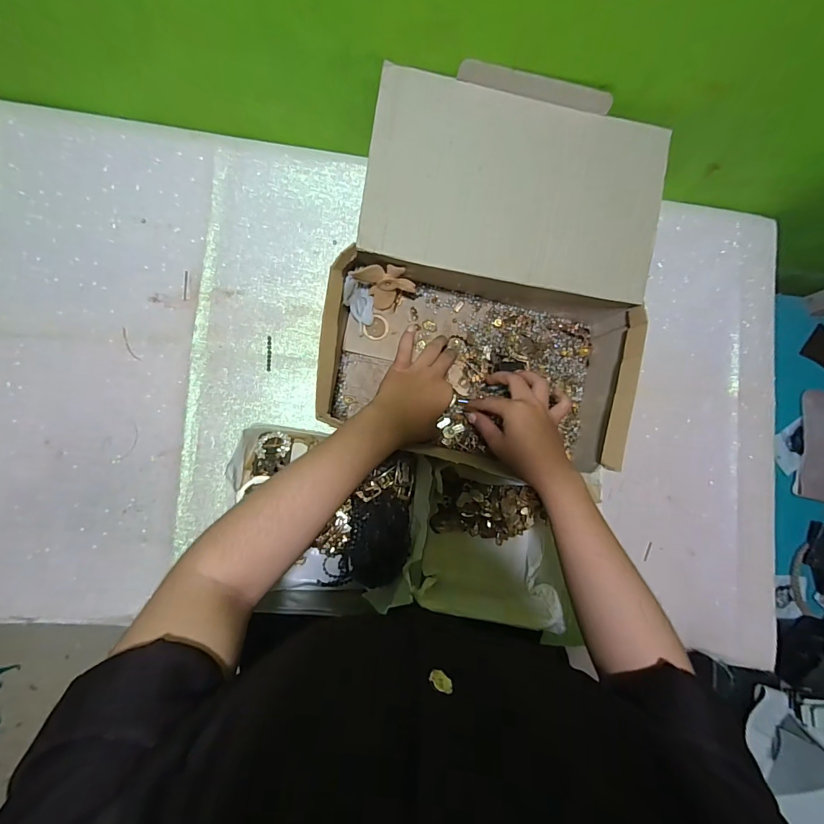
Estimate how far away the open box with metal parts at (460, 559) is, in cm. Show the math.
Edges: (364, 596), (578, 633)
True size: about 25.5 cm
Size in pixels = sqrt((578 - 364)^2 + (633 - 596)^2) = 217 px
Focal length: about 420 px
Distance = focal length * true size / size in pixels = 420 * 25.5 / 217 = 49.4 cm
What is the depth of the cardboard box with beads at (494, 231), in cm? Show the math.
Edges: (399, 64), (331, 426)
True size: about 41.4 cm
Size in pixels = sqrt((399 - 331)^2 + (426 - 64)^2) = 368 px
Distance = focal length * true size / size in pixels = 420 * 41.4 / 368 = 47.2 cm
